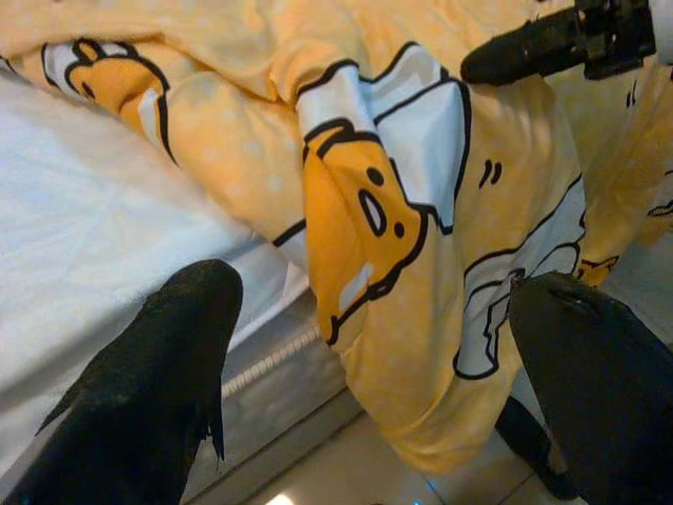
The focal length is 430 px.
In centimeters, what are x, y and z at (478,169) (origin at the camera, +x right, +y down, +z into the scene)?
(10.5, -6.4, 32.3)

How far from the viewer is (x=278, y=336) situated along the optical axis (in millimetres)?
343

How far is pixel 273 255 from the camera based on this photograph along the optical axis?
309 mm

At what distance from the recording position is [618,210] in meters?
0.51

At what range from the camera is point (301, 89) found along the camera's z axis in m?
0.28

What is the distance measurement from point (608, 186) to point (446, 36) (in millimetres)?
280

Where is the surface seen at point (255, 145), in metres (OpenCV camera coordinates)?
(-0.055, -0.072, 0.283)

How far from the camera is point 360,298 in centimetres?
30.0

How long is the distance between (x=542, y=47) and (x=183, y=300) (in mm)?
265

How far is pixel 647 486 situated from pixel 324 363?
1.207 feet

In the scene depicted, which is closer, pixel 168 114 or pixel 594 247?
pixel 168 114

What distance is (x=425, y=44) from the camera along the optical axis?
0.33 m

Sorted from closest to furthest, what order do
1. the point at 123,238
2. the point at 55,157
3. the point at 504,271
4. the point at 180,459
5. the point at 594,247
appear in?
the point at 180,459, the point at 123,238, the point at 55,157, the point at 504,271, the point at 594,247

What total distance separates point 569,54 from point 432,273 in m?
0.15

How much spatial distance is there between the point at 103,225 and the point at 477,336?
1.157 ft

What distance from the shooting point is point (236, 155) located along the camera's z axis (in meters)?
0.28

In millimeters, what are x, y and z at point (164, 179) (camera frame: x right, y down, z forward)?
(-127, -56, 313)

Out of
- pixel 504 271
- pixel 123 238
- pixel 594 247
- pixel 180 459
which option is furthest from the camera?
pixel 594 247

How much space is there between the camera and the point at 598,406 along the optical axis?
70 mm

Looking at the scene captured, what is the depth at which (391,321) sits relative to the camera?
313 mm

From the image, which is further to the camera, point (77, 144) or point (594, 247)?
point (594, 247)

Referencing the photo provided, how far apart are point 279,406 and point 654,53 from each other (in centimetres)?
40.2

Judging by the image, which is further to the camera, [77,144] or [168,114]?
[77,144]
